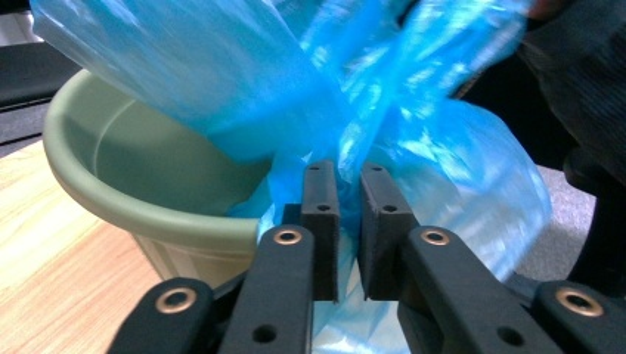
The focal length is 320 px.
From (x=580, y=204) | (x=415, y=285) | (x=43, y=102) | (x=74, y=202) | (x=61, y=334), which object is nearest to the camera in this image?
(x=415, y=285)

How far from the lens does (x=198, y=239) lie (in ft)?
0.372

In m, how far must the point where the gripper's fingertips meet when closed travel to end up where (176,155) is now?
0.183

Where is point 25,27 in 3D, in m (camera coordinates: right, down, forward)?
(-1.274, -0.666, 1.415)

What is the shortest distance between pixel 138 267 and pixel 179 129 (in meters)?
0.153

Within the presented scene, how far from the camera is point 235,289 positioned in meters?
0.065

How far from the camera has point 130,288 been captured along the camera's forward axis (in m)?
0.295

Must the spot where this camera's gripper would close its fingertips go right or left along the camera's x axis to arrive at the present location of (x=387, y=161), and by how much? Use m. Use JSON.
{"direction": "right", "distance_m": 0.020}

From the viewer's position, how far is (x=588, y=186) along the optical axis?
34.0 cm

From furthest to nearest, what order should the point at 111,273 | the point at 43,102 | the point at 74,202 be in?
the point at 43,102 > the point at 74,202 > the point at 111,273

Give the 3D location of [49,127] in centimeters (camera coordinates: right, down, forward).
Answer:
(-11.8, -2.2, 14.3)

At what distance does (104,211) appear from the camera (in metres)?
0.117

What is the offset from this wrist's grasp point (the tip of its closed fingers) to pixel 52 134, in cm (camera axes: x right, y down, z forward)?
(-12.4, -2.6, 2.6)

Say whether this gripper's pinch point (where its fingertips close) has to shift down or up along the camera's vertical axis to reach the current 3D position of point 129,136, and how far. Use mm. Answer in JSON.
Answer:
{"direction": "up", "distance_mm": 35}

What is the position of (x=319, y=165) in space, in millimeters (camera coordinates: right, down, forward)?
(2, -4, 110)

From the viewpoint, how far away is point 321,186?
91 millimetres

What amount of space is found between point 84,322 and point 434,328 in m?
0.314

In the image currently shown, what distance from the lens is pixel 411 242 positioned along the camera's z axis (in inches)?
2.75

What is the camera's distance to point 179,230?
0.112 meters

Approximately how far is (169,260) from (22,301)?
238 mm

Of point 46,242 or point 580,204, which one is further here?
point 580,204

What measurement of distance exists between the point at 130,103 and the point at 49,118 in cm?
7.1

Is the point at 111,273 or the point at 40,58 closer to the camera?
the point at 111,273

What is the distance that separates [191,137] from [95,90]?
0.272 ft

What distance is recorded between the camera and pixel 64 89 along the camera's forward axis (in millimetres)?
167

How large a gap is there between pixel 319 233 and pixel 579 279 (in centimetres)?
53.7

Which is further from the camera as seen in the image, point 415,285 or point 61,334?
point 61,334
